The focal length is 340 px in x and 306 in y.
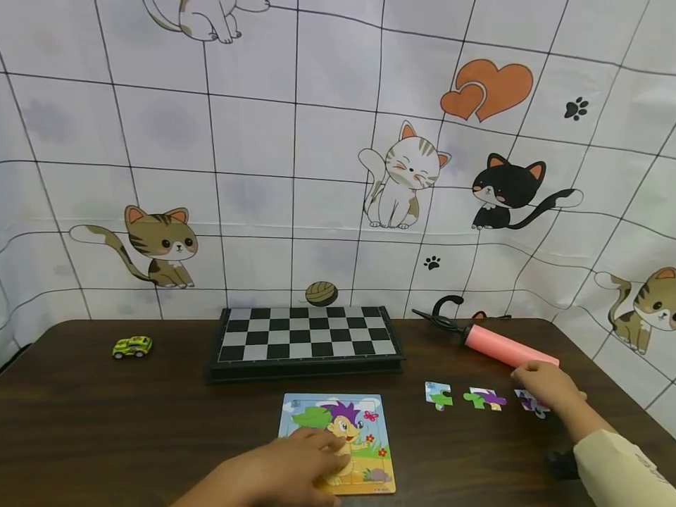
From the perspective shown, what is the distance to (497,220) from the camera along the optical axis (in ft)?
2.029

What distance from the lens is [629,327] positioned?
0.564m

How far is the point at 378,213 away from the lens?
23.24 inches

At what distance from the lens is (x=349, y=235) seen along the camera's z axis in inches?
23.94

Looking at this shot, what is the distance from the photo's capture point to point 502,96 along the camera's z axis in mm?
478

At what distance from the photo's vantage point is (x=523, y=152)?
51.5cm

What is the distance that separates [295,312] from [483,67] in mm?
539

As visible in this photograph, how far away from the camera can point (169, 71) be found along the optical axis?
0.466m

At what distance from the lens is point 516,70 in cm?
45.9

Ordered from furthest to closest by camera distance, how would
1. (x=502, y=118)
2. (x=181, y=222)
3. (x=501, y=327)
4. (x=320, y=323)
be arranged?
1. (x=501, y=327)
2. (x=320, y=323)
3. (x=181, y=222)
4. (x=502, y=118)

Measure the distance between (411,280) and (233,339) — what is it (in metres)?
0.349

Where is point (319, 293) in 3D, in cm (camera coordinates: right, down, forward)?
(-3.5, 8.7, 66.4)

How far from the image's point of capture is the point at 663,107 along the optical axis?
46.5 centimetres

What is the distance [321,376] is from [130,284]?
0.378 meters

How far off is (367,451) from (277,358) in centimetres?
19.5

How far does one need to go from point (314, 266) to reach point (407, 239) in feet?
0.593

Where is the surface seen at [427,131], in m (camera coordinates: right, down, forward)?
(0.145, -0.218, 0.539)

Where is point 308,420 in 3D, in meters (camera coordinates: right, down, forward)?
(-0.040, 0.261, 0.481)

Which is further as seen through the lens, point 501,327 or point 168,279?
point 501,327

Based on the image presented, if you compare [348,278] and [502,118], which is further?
[348,278]

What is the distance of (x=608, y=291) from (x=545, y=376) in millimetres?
269

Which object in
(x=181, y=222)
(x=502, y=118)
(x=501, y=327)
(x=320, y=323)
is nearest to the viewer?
(x=502, y=118)
